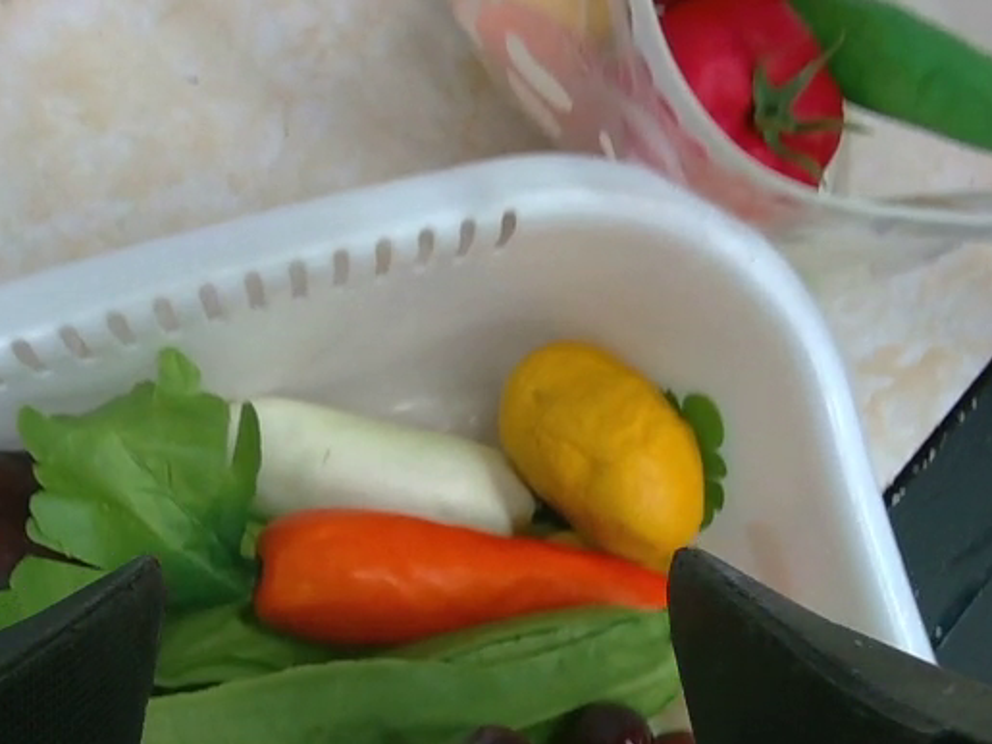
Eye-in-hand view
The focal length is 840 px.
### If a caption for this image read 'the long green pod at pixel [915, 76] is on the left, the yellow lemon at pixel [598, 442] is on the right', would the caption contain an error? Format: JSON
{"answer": "yes"}

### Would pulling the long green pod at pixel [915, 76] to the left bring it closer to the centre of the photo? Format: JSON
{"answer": "yes"}

